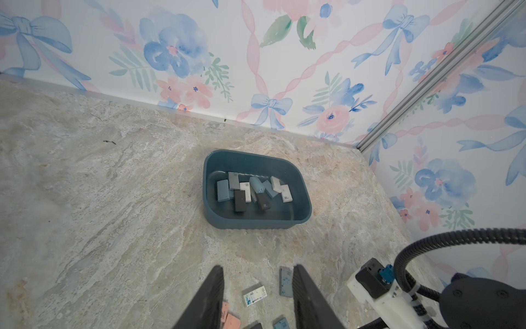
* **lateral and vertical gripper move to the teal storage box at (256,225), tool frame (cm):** left 0.7; down 17.3
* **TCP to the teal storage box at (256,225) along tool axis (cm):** 21.5
